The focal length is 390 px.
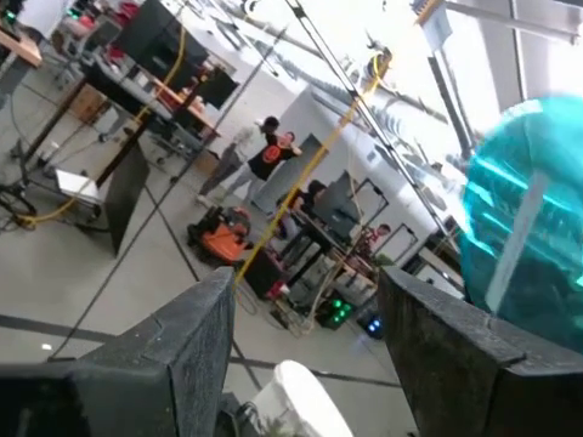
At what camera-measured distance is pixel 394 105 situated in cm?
476.4

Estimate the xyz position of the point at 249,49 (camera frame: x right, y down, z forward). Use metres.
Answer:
(-0.475, -1.894, 4.382)

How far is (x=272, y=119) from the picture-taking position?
174.40 inches

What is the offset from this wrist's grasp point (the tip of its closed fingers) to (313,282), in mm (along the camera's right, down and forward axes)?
(260, 758, 4702)

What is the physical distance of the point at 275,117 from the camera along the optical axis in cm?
450.4

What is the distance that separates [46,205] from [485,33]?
3641mm

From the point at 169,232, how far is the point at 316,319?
83.24 inches

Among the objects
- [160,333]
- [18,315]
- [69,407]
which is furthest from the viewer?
[18,315]

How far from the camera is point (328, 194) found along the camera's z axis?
4.606 metres

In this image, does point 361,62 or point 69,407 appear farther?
point 361,62

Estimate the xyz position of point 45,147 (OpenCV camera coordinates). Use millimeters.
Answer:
(-1790, -517, 2762)

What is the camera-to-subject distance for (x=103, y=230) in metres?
2.805

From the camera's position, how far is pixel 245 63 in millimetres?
4383

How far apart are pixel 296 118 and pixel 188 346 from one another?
4661mm

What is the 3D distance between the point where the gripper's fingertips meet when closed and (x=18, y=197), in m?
2.817

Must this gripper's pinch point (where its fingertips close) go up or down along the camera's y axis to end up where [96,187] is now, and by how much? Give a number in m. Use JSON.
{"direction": "up", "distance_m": 0.254}

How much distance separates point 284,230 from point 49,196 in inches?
102.83

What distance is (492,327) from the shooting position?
0.240 ft

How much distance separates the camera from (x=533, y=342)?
0.067 meters

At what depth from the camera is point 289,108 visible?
4.544m

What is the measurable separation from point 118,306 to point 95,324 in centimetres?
29.1

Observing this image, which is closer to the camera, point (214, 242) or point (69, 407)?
point (69, 407)

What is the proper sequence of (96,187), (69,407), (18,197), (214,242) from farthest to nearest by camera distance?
(214,242) → (96,187) → (18,197) → (69,407)

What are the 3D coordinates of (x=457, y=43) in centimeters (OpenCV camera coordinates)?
(149.1, -158.5, 360.7)

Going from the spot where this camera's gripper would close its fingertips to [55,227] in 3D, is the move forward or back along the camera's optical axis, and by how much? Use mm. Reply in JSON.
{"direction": "forward", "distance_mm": 2359}

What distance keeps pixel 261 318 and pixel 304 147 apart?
6.638ft

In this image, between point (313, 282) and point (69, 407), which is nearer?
point (69, 407)
